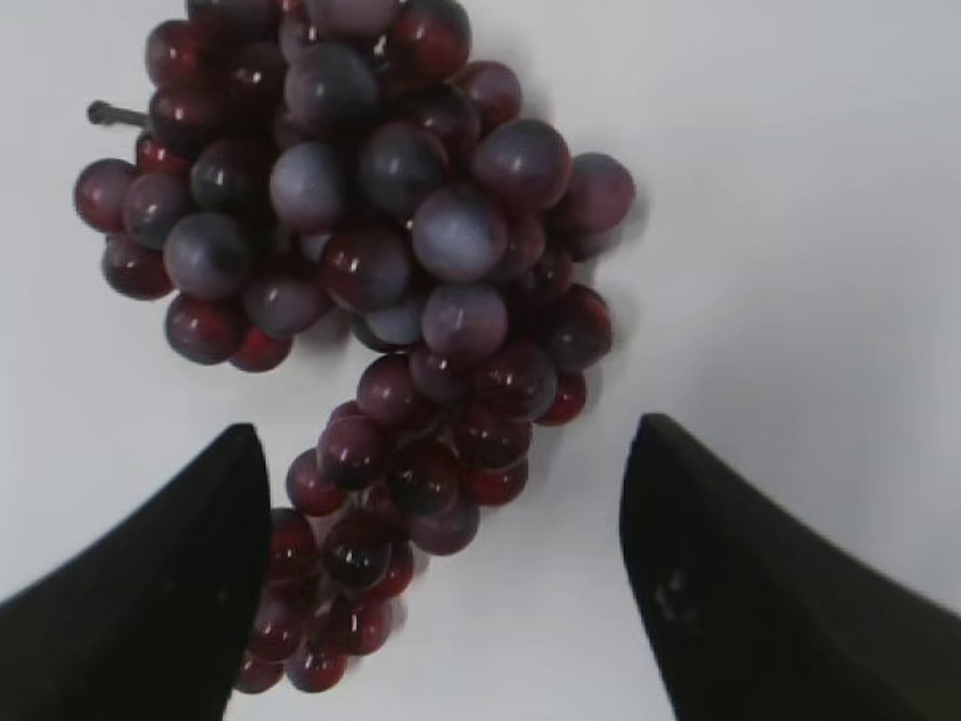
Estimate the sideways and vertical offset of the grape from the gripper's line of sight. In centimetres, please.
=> 1.4 to the left / 1.9 up
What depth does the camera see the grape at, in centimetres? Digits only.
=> 15.3
